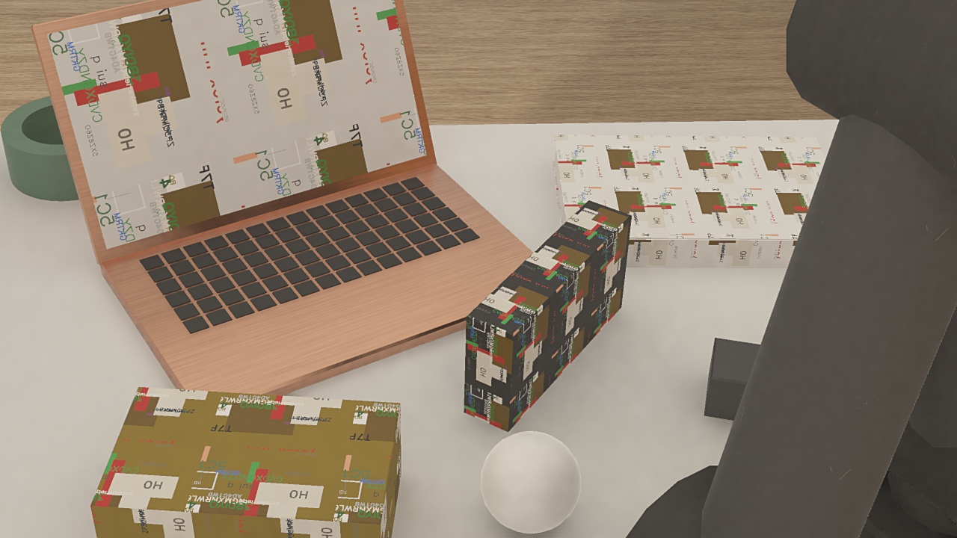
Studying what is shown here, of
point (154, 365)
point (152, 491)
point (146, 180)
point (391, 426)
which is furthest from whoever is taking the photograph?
point (146, 180)

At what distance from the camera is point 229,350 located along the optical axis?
1020 millimetres

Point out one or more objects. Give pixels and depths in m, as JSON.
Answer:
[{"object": "book", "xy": [694, 194], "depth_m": 1.181}, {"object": "box", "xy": [250, 468], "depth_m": 0.842}]

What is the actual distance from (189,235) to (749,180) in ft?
1.63

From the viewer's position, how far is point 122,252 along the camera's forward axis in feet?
3.65

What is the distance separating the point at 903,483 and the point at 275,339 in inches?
18.48

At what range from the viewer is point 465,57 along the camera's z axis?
322.7 cm

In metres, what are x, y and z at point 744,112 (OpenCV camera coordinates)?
(0.604, -0.356, 3.045)

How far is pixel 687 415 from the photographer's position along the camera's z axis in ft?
3.26

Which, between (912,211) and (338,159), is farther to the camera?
(338,159)

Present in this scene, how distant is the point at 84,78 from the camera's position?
1.08 metres

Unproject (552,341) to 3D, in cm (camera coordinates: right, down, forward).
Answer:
(5.4, 5.3, 98.5)

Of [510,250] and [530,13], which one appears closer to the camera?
[510,250]

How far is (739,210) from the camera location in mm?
1163

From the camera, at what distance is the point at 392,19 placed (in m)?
1.21

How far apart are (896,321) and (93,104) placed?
0.70 m

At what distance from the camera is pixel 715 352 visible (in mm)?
992

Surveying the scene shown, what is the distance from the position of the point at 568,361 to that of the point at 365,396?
0.16 meters
